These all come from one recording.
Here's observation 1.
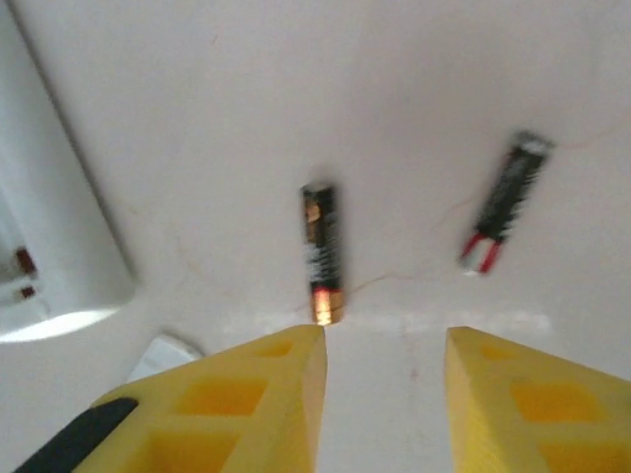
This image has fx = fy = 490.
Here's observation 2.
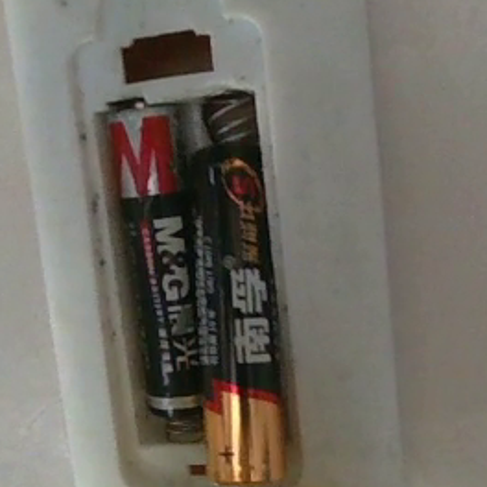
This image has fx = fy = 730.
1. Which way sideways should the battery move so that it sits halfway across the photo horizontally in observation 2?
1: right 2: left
1
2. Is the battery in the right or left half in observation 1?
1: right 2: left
1
